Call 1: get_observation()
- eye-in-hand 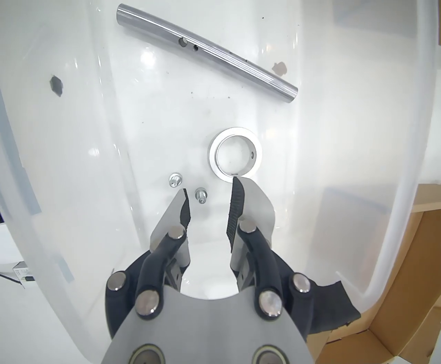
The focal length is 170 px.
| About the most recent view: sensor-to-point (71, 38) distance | 0.117 m |
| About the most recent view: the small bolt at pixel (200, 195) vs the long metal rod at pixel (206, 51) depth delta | 0.047 m |
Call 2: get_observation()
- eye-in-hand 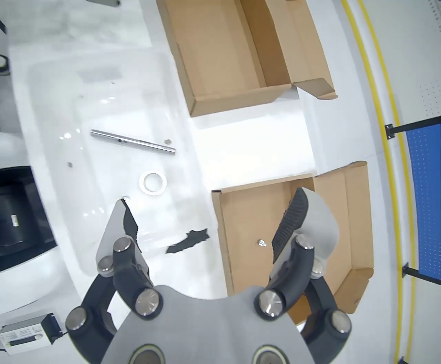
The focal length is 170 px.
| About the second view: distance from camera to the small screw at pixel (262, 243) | 0.392 m |
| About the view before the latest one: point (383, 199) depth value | 0.222 m |
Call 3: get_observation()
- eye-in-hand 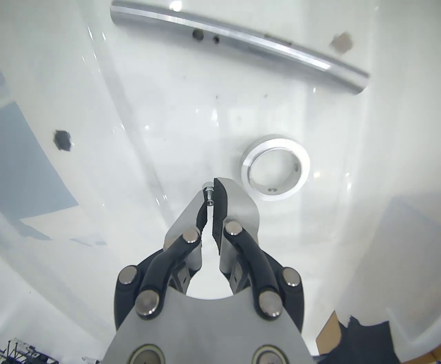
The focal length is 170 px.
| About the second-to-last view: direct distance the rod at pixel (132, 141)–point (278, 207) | 0.350 m |
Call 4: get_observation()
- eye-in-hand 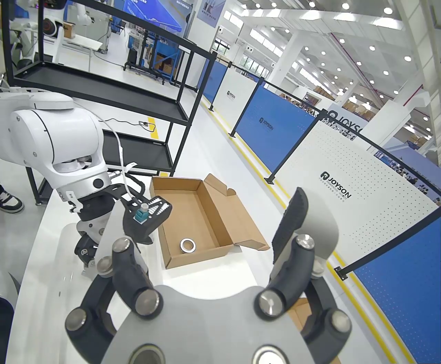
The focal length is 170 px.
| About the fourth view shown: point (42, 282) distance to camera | 0.317 m |
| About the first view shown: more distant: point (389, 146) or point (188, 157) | Point (389, 146) |
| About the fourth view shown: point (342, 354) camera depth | 1.005 m |
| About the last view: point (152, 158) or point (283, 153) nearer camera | Point (152, 158) |
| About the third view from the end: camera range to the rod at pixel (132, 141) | 0.311 m |
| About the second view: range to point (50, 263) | 0.492 m |
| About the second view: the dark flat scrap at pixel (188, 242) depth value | 0.252 m |
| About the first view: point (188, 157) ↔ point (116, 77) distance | 0.090 m |
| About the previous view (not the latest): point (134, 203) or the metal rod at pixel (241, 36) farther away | Point (134, 203) |
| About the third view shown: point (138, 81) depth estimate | 0.113 m |
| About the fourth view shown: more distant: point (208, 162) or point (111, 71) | Point (111, 71) |
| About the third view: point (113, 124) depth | 0.128 m |
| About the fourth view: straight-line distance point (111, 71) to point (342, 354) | 4.690 m |
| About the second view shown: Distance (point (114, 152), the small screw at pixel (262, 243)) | 0.368 m |
